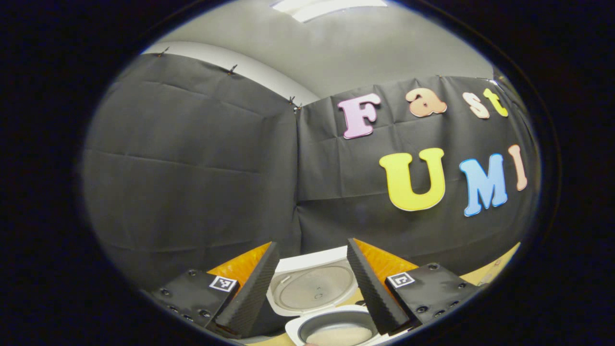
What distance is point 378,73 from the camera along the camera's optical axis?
183.2 cm

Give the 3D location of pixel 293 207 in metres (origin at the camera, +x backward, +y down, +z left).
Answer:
(-0.956, 0.231, 0.100)

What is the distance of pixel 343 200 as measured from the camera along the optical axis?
0.81 metres

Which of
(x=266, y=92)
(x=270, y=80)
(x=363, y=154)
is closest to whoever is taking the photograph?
(x=363, y=154)

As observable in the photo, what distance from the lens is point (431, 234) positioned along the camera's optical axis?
520 mm

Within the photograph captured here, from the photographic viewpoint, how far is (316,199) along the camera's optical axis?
0.91 metres

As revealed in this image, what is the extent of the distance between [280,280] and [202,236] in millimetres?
476

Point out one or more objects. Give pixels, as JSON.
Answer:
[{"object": "pot", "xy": [339, 332]}, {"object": "rice cooker", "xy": [331, 308]}]

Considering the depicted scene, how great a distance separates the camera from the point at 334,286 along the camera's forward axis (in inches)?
11.26

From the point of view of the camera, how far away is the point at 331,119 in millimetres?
1009

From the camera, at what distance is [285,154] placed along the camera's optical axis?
3.337 feet

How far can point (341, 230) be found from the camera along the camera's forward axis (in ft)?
2.54

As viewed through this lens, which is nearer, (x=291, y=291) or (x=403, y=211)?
(x=291, y=291)

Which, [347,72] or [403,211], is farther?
[347,72]

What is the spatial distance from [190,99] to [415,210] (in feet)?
4.11

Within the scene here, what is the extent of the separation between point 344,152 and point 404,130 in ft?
1.28

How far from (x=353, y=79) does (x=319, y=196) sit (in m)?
2.52

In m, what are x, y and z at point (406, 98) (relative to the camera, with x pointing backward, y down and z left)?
(-0.711, -0.550, -0.614)
